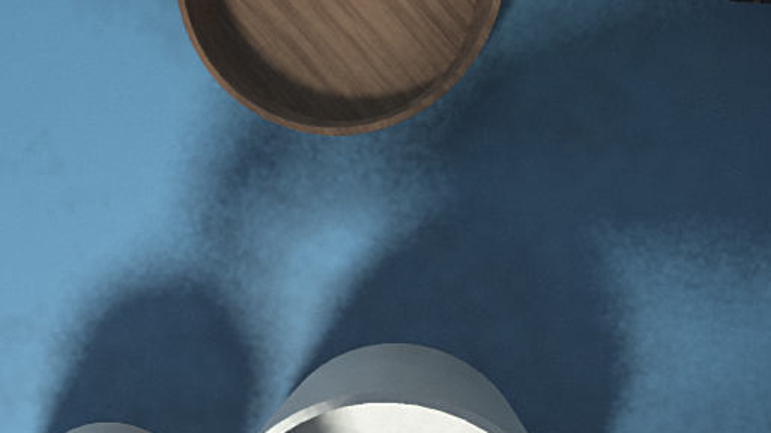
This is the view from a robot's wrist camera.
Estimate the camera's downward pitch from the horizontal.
88 deg.
